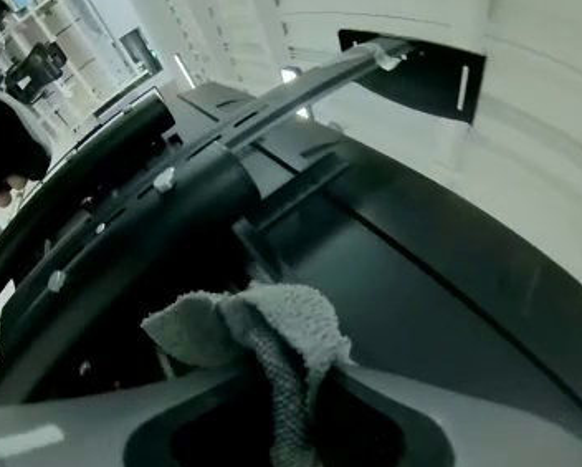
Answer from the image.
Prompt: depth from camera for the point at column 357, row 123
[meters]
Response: About 2.038 meters from the camera.

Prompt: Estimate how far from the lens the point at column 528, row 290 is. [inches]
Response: Estimated at 7.0 inches.

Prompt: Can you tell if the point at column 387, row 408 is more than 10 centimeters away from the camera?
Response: No.

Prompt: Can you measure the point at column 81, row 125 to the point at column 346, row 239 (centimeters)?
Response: roughly 506.3 centimeters

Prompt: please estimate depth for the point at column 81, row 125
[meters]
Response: The camera is 3.317 meters from the point at column 81, row 125.

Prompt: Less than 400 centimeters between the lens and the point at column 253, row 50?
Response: Yes.

